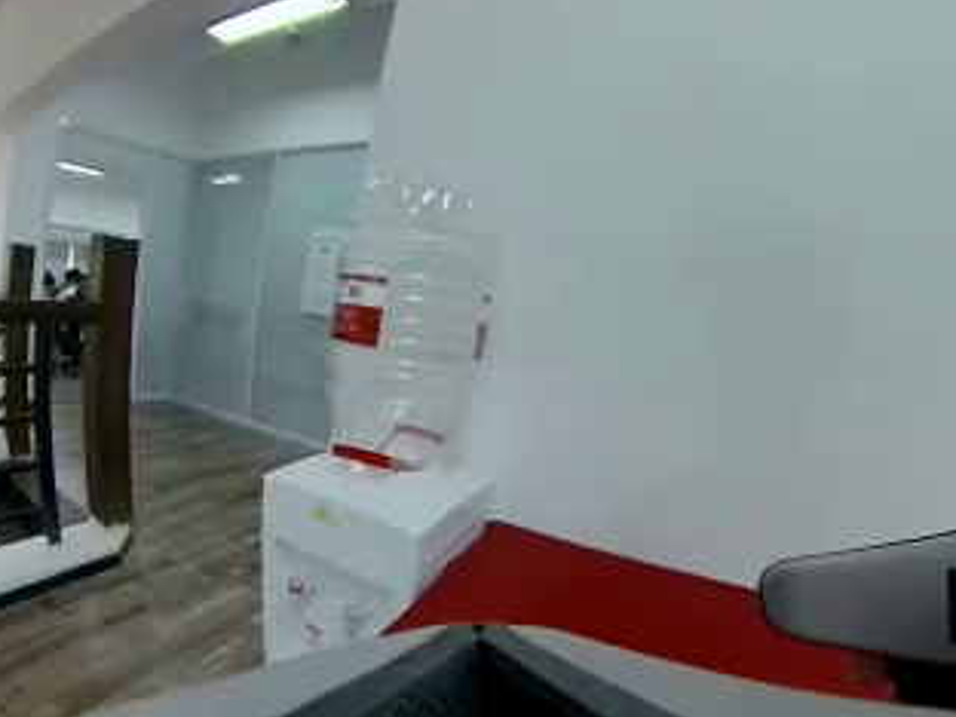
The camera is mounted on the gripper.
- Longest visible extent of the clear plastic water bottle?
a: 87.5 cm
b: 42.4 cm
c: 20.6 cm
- b
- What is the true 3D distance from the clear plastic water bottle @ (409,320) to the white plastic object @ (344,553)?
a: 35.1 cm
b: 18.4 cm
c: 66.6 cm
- a
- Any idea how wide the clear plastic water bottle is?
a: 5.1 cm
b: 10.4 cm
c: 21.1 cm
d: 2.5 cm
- c
